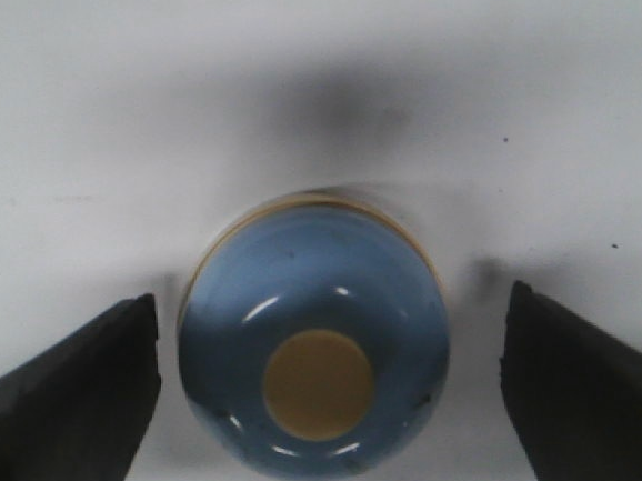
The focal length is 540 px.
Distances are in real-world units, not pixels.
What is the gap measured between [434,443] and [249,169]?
0.287 ft

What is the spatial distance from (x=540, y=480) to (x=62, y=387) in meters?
0.08

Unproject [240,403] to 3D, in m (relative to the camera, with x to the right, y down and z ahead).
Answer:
(-0.015, 0.031, 0.108)

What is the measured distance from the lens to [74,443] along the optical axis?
0.08 metres

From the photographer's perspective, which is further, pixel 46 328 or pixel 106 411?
pixel 46 328

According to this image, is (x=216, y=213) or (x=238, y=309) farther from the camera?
(x=216, y=213)

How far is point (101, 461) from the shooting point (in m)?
0.09

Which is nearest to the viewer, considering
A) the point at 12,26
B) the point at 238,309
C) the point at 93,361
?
the point at 93,361

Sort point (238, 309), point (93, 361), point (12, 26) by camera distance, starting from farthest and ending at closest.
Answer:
point (12, 26) > point (238, 309) > point (93, 361)

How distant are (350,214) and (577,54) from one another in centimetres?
7.6

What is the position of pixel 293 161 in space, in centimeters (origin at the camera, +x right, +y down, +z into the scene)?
(-0.7, -2.0, 14.0)

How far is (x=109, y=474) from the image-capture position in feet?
0.30

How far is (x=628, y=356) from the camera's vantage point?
0.08 meters

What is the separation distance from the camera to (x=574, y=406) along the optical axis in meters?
0.09

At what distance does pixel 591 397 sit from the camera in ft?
0.27

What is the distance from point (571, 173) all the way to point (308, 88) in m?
0.07

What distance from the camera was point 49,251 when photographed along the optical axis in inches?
5.52

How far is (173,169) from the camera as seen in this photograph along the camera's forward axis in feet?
0.46

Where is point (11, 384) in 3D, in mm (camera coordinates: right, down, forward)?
(-41, 19, 75)

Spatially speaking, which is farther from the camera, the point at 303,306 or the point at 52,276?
the point at 52,276

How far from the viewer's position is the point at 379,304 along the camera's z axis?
0.351 ft

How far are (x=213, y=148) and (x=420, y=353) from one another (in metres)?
0.07

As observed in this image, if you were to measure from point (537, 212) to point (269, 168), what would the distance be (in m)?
0.07
